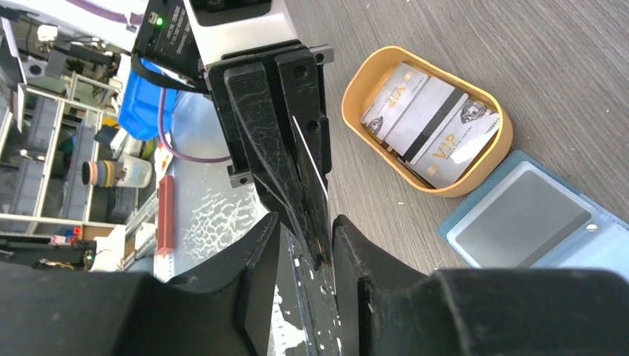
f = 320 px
Q1. How far away along the pointing direction is the white VIP card seen at x=407, y=79 from the gripper fingertips?
A1. 241 millimeters.

Q2. How far is the blue fold-over card holder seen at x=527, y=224 in front of your fingers, counting only the direction they point?
A2. 55 millimeters.

Q3. Horizontally speaking, is the blue fold-over card holder right of the tool tip?
A3. Yes.

Q4. How far must I translate sideways so my jaws align with the white VIP card seen at x=407, y=79?
A4. Right by 114 millimeters.

